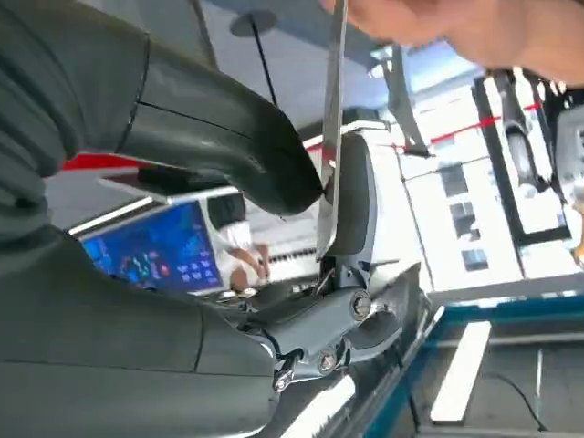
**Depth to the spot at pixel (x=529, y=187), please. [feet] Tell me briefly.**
Depth: 5.7 feet.

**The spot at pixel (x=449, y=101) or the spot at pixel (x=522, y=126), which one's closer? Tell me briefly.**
It looks like the spot at pixel (x=522, y=126) is nearer.

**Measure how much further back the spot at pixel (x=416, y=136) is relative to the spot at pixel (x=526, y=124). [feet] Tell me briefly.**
Estimated 5.5 feet.

